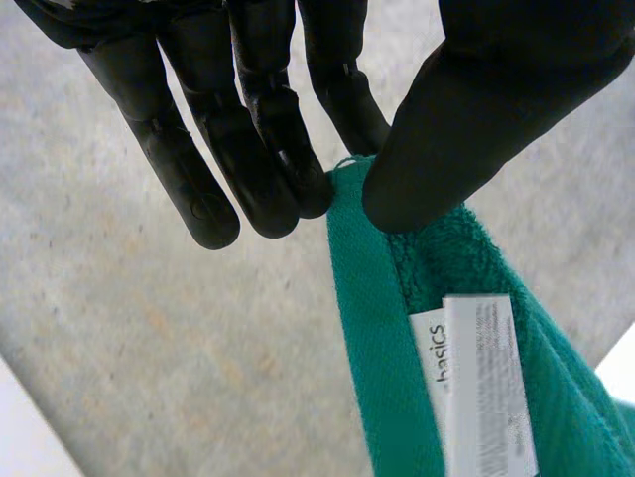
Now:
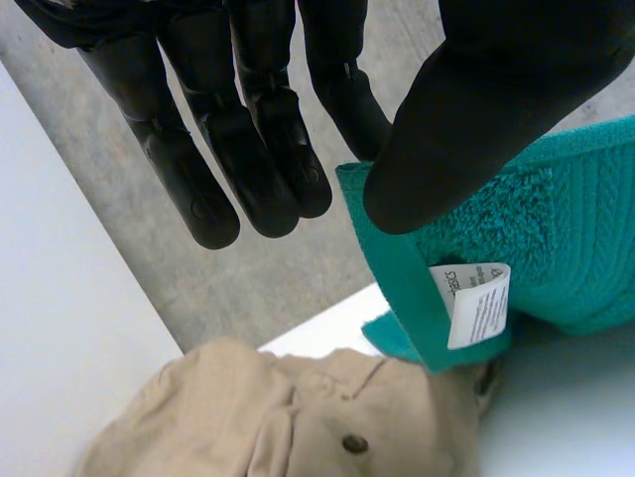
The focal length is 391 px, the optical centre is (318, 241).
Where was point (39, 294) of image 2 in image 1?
out of view
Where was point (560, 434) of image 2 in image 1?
out of view
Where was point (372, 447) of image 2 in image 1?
out of view
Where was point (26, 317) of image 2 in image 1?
out of view
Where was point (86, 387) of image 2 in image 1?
out of view
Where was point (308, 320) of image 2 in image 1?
out of view
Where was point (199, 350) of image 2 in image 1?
out of view
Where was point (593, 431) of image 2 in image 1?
out of view
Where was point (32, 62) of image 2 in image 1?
[83, 409]
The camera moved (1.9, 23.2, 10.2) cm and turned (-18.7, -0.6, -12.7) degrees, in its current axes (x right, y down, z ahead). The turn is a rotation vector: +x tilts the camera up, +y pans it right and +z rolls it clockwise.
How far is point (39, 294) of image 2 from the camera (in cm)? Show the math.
In image 1: out of view, so can't triangulate
Depth by eye: about 39.5 cm
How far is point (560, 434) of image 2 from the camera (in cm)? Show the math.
In image 1: out of view, so can't triangulate
Depth by eye: about 19.9 cm
